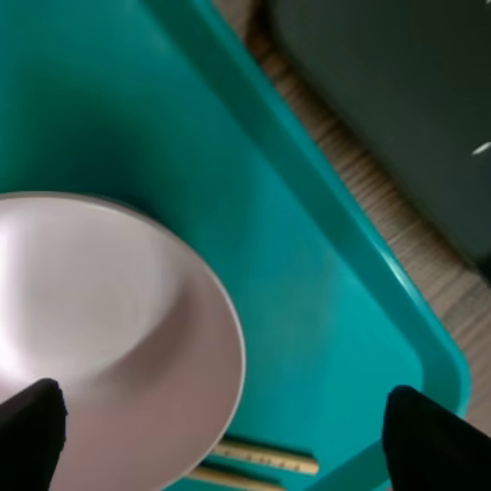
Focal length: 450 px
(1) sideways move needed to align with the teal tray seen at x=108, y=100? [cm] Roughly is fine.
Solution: Looks like 4 cm to the left.
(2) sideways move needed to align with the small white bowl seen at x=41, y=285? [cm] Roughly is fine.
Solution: Looks like 7 cm to the left.
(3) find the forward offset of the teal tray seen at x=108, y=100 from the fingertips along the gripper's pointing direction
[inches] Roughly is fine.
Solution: The teal tray seen at x=108, y=100 is 4 in ahead.
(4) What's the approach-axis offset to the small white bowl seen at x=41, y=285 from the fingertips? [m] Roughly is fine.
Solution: 0.08 m.
